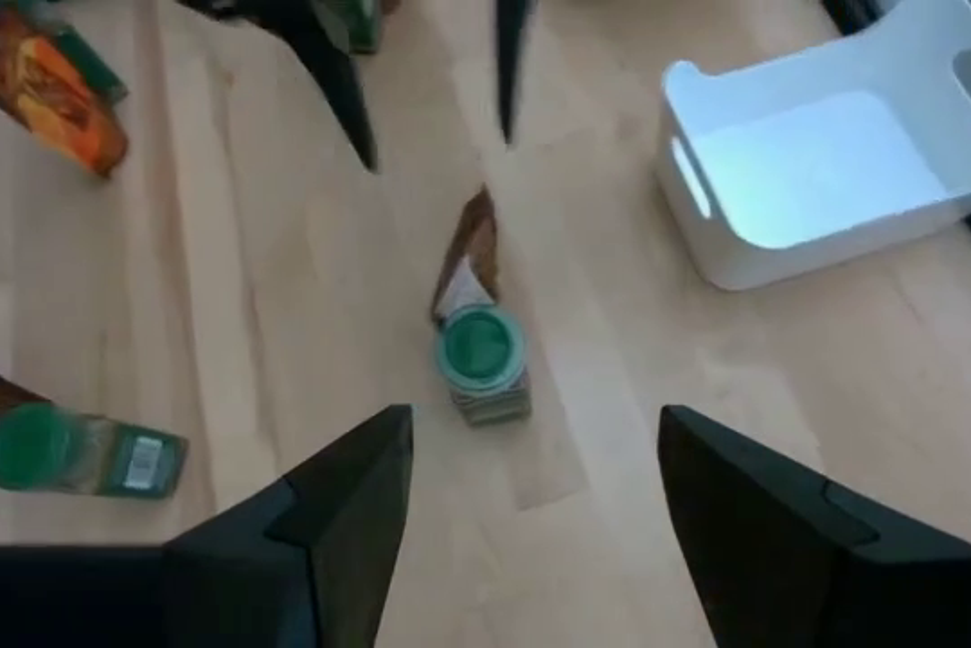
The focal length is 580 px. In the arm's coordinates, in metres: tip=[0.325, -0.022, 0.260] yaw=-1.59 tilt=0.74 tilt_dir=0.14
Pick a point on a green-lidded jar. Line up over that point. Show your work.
Green-lidded jar: pixel (60, 450)
Going straight down, the gripper lands at: (560, 511)
Gap right in the image ≈ -0.245 m
Gap up in the image ≈ 0.021 m
Image right, in the arm's axes = (cos(yaw), sin(yaw)) = (cos(-1.59), sin(-1.59)) = (-0.019, -1.000)
Image up, in the arm's axes = (-sin(yaw), cos(yaw)) = (1.000, -0.019)
Move = gap right × image right + gap up × image up = -0.245 × (-0.019, -1.000) + 0.021 × (1.000, -0.019) = (0.026, 0.245) m
New position = tip + move = (0.325, -0.022) + (0.026, 0.245) = (0.351, 0.223) m
Length of the move = √(0.026² + 0.245²) = 0.246 m
Lined up to begin with (within 0.02 m)? 0.246 ≥ 0.02, so no
